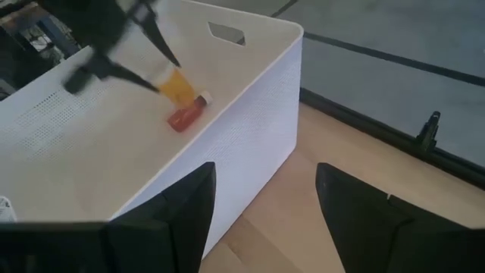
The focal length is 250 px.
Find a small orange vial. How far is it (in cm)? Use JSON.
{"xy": [184, 117], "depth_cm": 50.4}
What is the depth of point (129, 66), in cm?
43.3
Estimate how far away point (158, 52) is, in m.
0.457
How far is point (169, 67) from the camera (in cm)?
44.0
